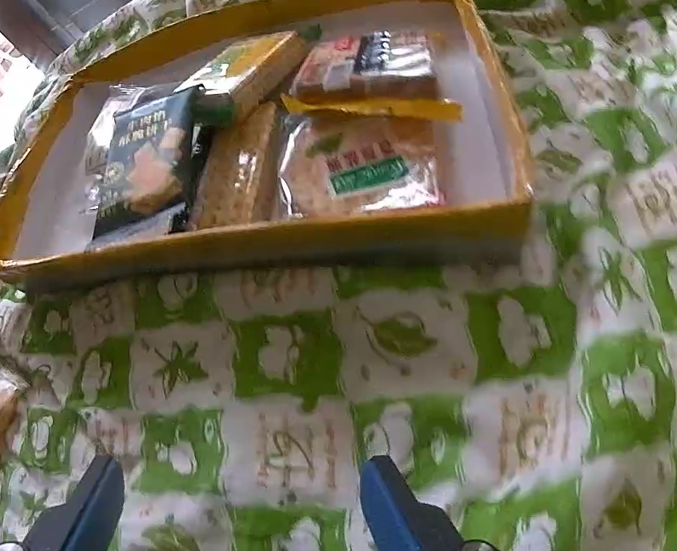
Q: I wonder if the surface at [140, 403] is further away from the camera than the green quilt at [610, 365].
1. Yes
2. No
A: 1. Yes
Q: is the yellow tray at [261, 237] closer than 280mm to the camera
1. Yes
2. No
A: 1. Yes
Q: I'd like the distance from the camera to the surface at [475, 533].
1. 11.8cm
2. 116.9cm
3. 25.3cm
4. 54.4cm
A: 1. 11.8cm
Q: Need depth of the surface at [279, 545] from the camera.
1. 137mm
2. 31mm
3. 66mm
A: 1. 137mm
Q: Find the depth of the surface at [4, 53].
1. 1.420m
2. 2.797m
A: 2. 2.797m
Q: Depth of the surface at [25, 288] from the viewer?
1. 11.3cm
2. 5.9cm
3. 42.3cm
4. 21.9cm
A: 4. 21.9cm
